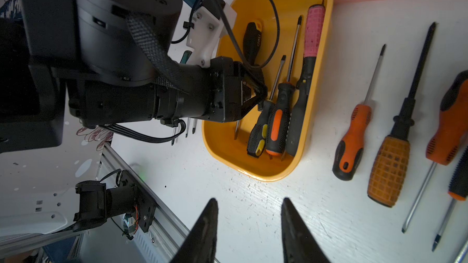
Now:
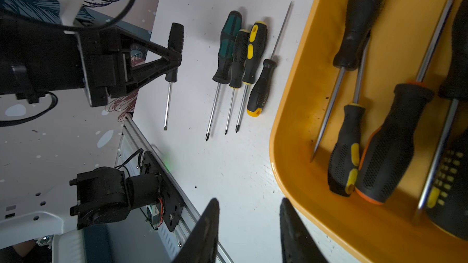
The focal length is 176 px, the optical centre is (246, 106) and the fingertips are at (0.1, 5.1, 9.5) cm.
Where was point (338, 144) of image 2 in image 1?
[256, 125]
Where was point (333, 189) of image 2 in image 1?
[249, 153]
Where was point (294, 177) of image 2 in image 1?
[222, 149]
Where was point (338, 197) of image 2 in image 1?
[252, 158]
